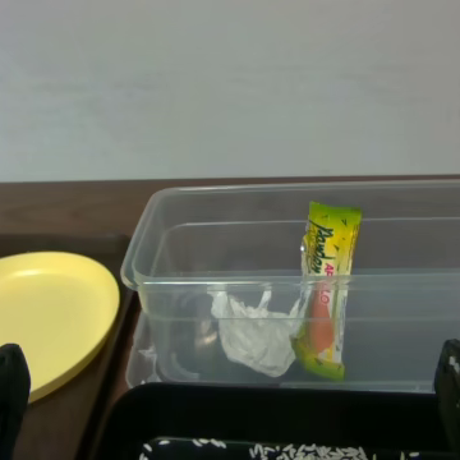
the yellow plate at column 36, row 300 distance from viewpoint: 38.0cm
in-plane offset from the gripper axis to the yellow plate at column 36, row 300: 17.4cm left, then 14.8cm down
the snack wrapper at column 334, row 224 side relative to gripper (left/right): right
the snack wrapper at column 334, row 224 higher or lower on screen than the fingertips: higher
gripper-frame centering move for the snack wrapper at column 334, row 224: 8.5cm right, then 6.2cm down
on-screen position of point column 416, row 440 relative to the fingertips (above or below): below
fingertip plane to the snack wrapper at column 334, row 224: 22.7cm
